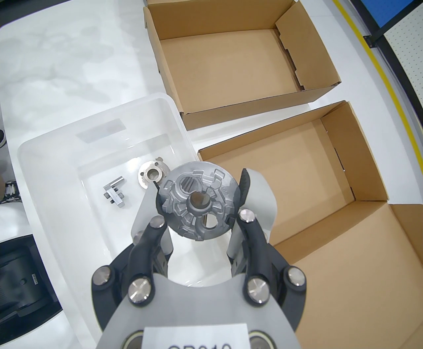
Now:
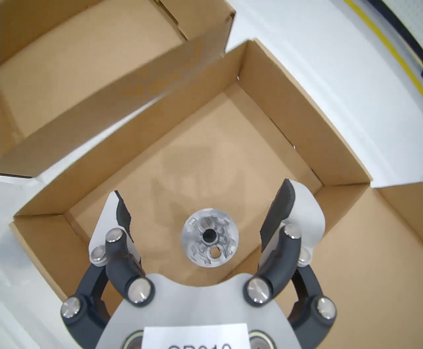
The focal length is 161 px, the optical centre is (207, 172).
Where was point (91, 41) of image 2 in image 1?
[237, 56]
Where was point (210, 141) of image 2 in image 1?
[297, 150]
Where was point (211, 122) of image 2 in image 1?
[300, 138]
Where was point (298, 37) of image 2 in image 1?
[354, 101]
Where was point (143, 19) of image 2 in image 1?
[272, 56]
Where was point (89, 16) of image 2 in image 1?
[237, 37]
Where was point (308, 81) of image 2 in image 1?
hidden
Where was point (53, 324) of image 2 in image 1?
hidden
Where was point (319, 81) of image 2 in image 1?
hidden
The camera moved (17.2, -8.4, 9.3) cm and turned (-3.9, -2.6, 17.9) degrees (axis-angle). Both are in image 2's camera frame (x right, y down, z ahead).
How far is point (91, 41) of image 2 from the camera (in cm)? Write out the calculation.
Match in image 1: (237, 56)
Lens distortion: too large to triangulate
Estimated depth ≈ 22.3 cm
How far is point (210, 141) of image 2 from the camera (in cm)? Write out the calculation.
Match in image 1: (297, 150)
Lens distortion: small
Without the rotation = (297, 150) rotated by (3.9, 2.6, -17.9) degrees = (295, 109)
Shift in x = 295 − 210 = 85 px
Pixels from centre = 295 − 207 = 88 px
Depth = (focal length × move right − pixels from centre × move ahead) ÷ shift = (161 × 17.2 − 88 × 9.3) ÷ 85 = (2769.2 − 818.4) ÷ 85 = 1950.8 ÷ 85 = 23.0 cm
